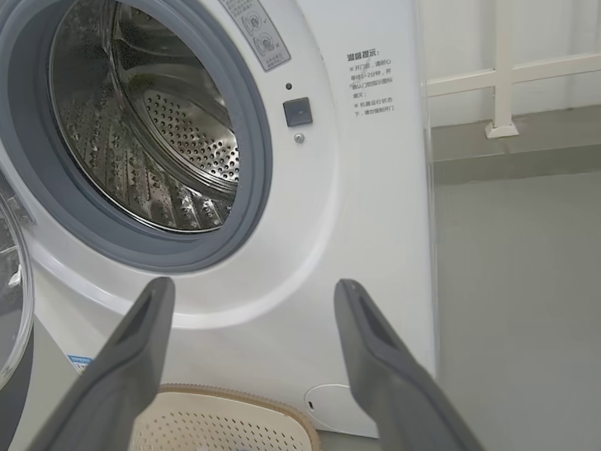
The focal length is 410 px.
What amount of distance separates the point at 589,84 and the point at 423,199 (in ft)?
3.38

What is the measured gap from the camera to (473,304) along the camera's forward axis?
0.73 metres

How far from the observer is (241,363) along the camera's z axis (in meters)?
0.51

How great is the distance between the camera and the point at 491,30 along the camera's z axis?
3.180ft

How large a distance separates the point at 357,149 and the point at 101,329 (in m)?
0.44

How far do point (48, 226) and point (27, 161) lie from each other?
0.307ft

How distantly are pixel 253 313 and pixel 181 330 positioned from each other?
108mm

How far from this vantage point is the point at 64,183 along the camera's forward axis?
47.1 cm

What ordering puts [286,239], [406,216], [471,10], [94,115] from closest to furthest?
[406,216]
[286,239]
[94,115]
[471,10]

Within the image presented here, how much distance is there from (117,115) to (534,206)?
0.86m

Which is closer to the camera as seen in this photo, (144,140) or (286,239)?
(286,239)

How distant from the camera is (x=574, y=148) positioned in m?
0.98

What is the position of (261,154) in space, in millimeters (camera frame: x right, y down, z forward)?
(-35, -62, 360)

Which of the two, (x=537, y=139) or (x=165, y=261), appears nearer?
(x=165, y=261)

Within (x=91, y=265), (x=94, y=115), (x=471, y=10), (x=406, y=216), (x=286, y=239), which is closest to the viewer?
(x=406, y=216)

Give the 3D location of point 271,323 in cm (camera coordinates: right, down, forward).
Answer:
(-3.3, 10.9, 45.5)

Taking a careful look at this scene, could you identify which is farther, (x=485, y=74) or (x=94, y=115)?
(x=485, y=74)

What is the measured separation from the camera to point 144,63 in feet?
2.14

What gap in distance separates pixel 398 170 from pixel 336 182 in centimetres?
5.4

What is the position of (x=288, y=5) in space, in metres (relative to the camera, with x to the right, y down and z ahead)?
(-0.009, -0.156, 0.289)

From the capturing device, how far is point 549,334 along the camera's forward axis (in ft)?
2.11

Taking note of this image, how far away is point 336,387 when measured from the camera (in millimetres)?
490

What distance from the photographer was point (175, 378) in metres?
0.56
